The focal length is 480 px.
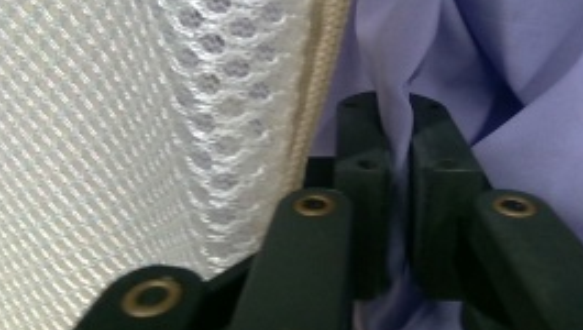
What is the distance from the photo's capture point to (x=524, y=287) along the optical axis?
0.176ft

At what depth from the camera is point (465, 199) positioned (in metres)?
0.07

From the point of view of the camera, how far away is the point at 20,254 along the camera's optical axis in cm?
15.2

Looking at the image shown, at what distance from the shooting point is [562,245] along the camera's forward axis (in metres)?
0.06

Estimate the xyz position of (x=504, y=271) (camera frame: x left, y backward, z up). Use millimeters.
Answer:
(-27, -58, -14)

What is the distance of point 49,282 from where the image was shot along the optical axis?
0.484 ft

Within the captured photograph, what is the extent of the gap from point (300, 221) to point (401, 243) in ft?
0.08

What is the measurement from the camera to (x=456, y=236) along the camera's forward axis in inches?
3.01

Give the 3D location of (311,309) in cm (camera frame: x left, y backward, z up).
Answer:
(-0.2, -5.5, -1.6)

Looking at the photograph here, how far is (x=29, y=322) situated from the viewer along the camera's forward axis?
157 mm

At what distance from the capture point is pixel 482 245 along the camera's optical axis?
0.07 metres

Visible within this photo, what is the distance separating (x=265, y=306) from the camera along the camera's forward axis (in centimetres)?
5.5

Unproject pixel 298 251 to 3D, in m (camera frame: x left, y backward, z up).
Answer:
(-0.001, -0.063, -0.011)
